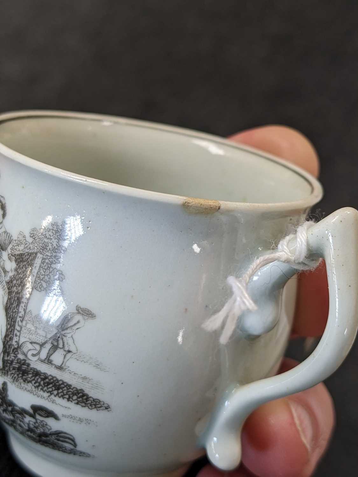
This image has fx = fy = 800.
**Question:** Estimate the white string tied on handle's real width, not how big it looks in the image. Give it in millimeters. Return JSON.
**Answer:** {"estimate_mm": 8}

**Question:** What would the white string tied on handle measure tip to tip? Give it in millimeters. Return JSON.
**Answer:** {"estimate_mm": 30}

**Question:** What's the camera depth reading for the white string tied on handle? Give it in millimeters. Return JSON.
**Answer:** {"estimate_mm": 158}

